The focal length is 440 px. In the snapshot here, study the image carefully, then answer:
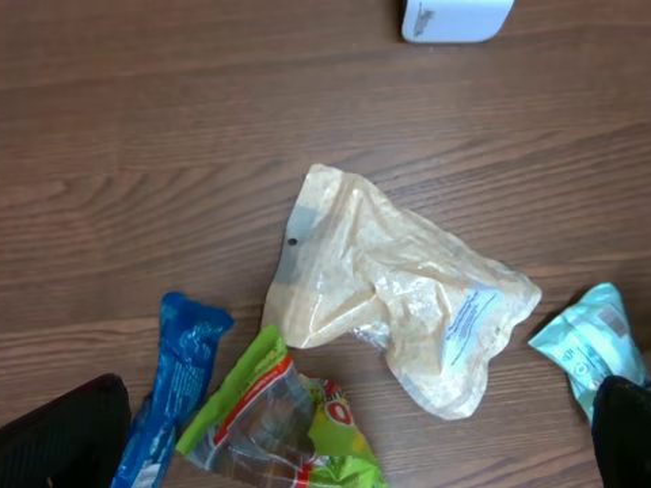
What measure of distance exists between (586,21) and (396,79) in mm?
196

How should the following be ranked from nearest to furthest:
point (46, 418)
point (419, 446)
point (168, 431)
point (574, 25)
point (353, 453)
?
point (46, 418) < point (353, 453) < point (168, 431) < point (419, 446) < point (574, 25)

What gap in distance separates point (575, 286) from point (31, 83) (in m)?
0.51

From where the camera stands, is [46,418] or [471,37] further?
[471,37]

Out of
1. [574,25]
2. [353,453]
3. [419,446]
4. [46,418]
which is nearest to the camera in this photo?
[46,418]

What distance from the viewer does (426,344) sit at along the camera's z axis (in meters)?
0.34

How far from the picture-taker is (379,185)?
1.279 feet

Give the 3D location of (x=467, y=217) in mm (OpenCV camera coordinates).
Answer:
(127, -24, 387)

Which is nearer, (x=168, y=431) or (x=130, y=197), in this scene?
(x=168, y=431)

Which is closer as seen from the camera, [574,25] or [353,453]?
[353,453]

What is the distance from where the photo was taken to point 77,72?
399 millimetres

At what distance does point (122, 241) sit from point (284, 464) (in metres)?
0.23

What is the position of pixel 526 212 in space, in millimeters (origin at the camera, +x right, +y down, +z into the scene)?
(183, -29, 387)

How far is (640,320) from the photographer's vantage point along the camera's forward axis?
0.38m

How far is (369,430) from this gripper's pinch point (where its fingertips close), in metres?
0.30

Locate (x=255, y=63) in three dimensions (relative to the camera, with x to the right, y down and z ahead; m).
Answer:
(-0.062, -0.162, 0.399)

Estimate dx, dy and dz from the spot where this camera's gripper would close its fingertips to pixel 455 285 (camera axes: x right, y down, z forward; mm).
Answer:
(95, -2, 240)

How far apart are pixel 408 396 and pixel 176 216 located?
253mm

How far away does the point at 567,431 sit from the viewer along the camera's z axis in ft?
1.22

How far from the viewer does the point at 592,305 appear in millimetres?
357

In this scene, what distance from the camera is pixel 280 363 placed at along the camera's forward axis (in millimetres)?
322

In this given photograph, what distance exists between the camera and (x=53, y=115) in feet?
1.30

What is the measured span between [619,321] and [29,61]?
21.83 inches

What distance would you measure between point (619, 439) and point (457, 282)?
0.898 ft

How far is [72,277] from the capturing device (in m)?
0.38

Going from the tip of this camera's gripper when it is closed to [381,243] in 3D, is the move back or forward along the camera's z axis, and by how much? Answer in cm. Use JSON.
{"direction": "forward", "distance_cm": 25.9}

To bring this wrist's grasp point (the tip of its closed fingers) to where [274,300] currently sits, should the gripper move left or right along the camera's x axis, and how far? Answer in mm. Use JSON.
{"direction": "left", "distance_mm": 45}
